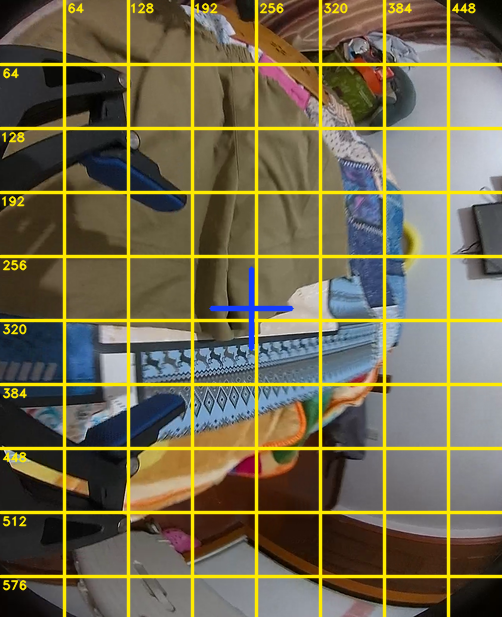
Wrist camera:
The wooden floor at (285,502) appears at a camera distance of 108 centimeters.
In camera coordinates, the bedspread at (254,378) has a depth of 24 centimeters.
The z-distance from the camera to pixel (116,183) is 7 centimeters.
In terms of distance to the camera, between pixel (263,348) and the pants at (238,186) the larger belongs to pixel (263,348).
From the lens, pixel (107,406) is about 14 centimeters away.
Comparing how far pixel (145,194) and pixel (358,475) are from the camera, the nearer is pixel (145,194).
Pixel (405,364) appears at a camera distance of 117 centimeters.
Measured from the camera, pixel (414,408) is 109 centimeters away.
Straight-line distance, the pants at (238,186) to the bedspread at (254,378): 19 centimeters.
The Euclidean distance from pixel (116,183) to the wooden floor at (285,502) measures 166 centimeters.
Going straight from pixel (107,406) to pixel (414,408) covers 159 centimeters.
